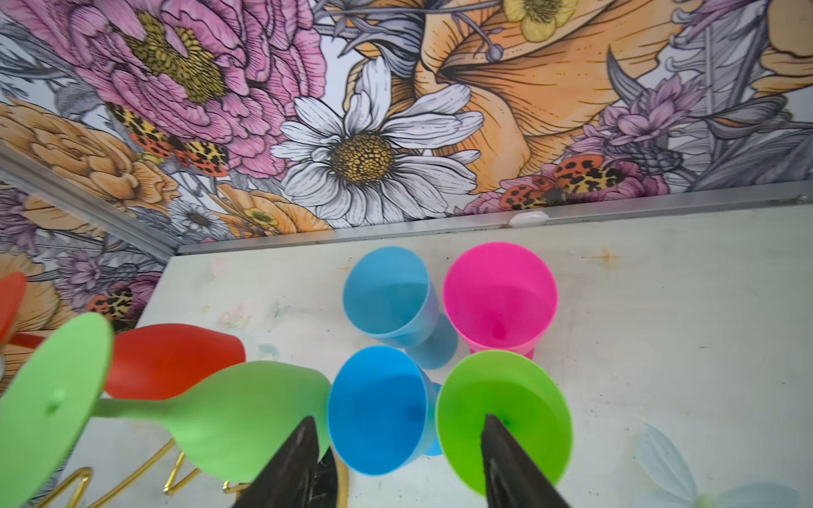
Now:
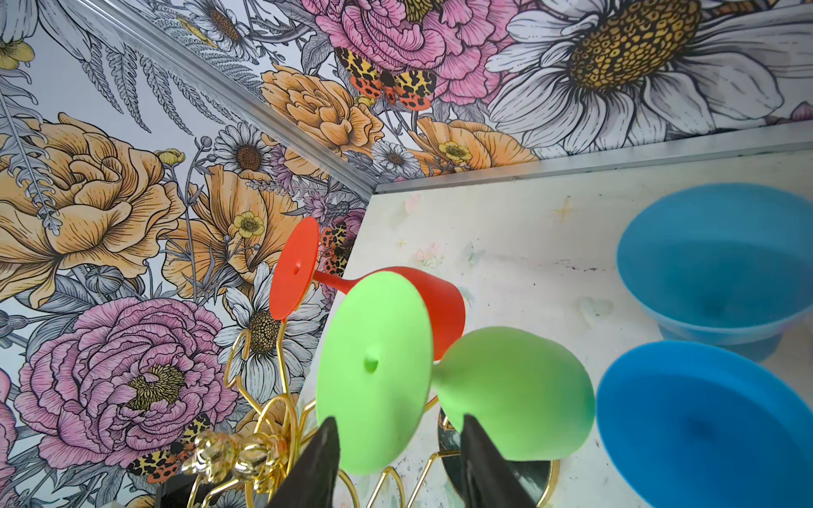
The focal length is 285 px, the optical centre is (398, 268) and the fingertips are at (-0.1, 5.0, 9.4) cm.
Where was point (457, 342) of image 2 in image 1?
[202, 381]
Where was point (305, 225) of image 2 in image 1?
[8, 281]
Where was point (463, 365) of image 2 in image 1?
[195, 398]
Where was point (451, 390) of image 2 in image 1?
[174, 421]
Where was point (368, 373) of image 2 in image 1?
[48, 416]
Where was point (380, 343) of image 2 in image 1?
[64, 386]
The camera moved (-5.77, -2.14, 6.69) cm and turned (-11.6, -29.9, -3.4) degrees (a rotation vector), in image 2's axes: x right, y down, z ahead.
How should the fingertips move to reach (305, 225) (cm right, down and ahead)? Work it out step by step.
Match in image 1: (8, 281)
Lens distortion: small
With the camera's turn undone = (8, 281) rotated by (11.6, 29.9, 3.4) degrees = (270, 216)
Shift in x = 270 - 305 = -35 px
Pixels from centre = 270 - 398 = -128 px
Depth = (focal length * move right - pixels from centre * move ahead) / shift = (285 * (-5.77) - (-128) * 6.69) / (-35) = (-1644.45 - (-856.32)) / (-35) = -788.13 / (-35) = 22.5 cm
Right of the camera: about -7.3 cm
Down from the camera: about -3.2 cm
Offset = (right, down, depth) - fingertips = (-7.3, -3.2, 22.5) - (-0.1, 5.0, 9.4) = (-7.2, -8.2, 13.1) cm
Between the fingers? no
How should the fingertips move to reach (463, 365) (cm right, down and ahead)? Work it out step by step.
Match in image 1: (195, 398)
Lens distortion: small
With the camera's turn undone = (195, 398) rotated by (11.6, 29.9, 3.4) degrees = (372, 311)
Shift in x = 372 - 463 = -91 px
Pixels from centre = 372 - 398 = -26 px
Depth = (focal length * move right - pixels from centre * move ahead) / shift = (285 * (-5.77) - (-26) * 6.69) / (-91) = (-1644.45 - (-173.94)) / (-91) = -1470.51 / (-91) = 16.2 cm
Right of the camera: about 3.7 cm
Down from the camera: about 5.1 cm
Offset = (right, down, depth) - fingertips = (3.7, 5.1, 16.2) - (-0.1, 5.0, 9.4) = (3.8, 0.1, 6.8) cm
Between the fingers? no
